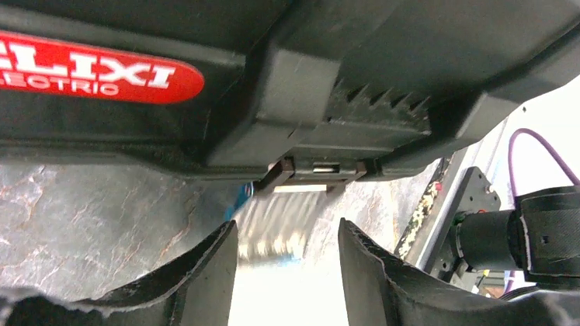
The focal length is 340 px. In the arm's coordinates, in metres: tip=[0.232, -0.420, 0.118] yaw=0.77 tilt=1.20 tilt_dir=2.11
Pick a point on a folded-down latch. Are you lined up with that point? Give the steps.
Folded-down latch: at (272, 244)
Where the gripper would land, going straight down: (213, 245)
Gap right in the picture ≈ 0.048 m
Gap up in the picture ≈ 0.004 m
Picture right, in the arm's axes = (cos(yaw), sin(yaw)) = (cos(0.77), sin(0.77)) = (0.718, 0.696)
Picture up, in the arm's axes = (-sin(yaw), cos(yaw)) = (-0.696, 0.718)
Move = gap right × picture right + gap up × picture up = 0.048 × (0.718, 0.696) + 0.004 × (-0.696, 0.718) = (0.032, 0.036) m
Target = tip + move = (0.232, -0.420) + (0.032, 0.036) = (0.264, -0.384) m
Distance to move = √(0.032² + 0.036²) = 0.048 m
Lined up (within 0.02 m)? 0.048 ≥ 0.02, so no
